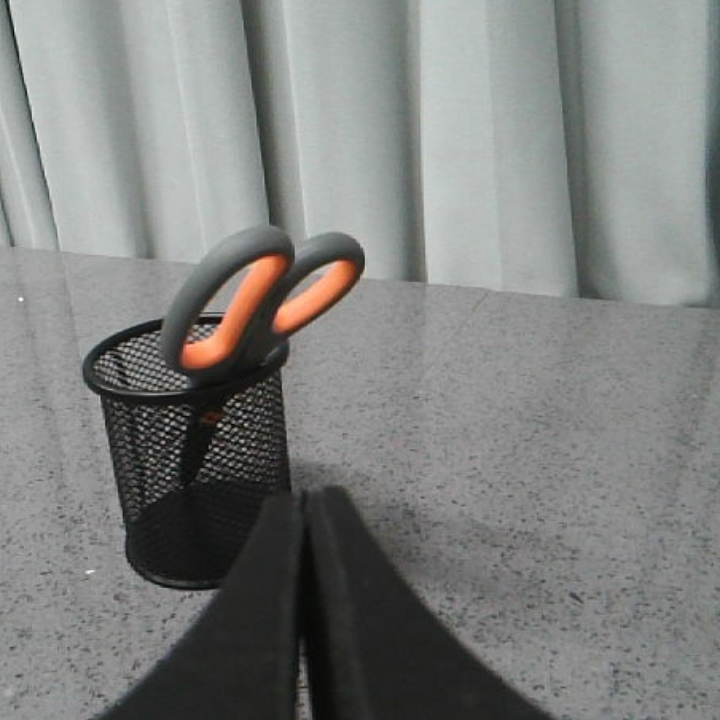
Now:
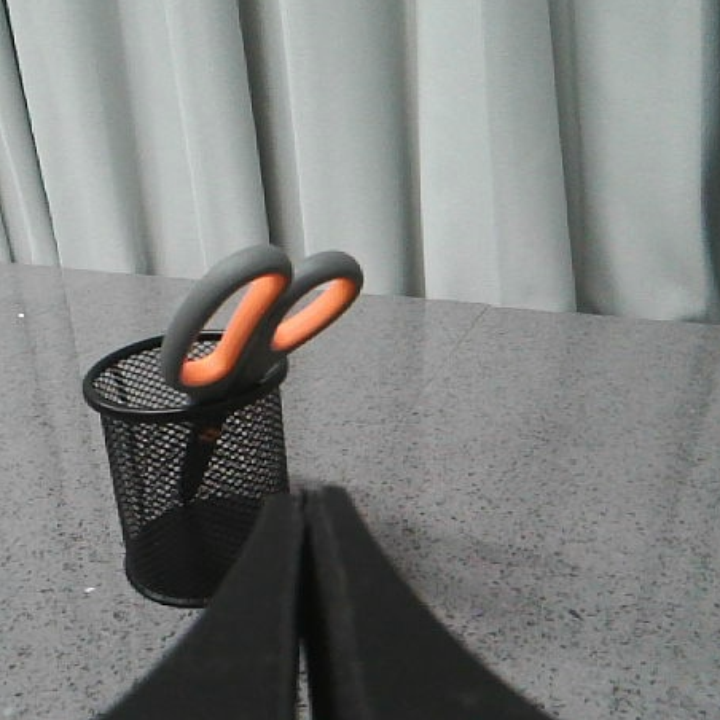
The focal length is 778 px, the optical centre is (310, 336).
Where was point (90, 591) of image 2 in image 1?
[90, 573]
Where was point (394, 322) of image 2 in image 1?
[395, 306]
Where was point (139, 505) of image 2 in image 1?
[139, 488]
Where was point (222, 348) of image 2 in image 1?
[222, 330]
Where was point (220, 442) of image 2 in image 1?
[221, 425]
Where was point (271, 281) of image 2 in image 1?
[272, 262]
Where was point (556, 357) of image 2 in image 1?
[558, 342]
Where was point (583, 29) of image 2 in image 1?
[588, 10]
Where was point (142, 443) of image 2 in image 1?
[142, 426]
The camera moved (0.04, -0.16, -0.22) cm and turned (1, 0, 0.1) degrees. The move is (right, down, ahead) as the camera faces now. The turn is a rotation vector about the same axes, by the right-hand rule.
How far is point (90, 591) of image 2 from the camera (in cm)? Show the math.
Match in image 1: (90, 573)
Lens distortion: small
With the camera's turn undone = (90, 573) rotated by (-1, 0, -0.1) degrees = (89, 588)
Shift in y = 588 - 591 = -3 px, too small to triangulate
Depth by eye ≈ 35.3 cm
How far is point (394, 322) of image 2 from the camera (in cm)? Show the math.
Match in image 1: (395, 306)
Lens distortion: small
With the camera's turn undone = (395, 306) rotated by (-1, 0, -0.1) degrees = (395, 319)
Shift in y = 319 - 322 = -3 px, too small to triangulate
Depth by eye ≈ 63.7 cm
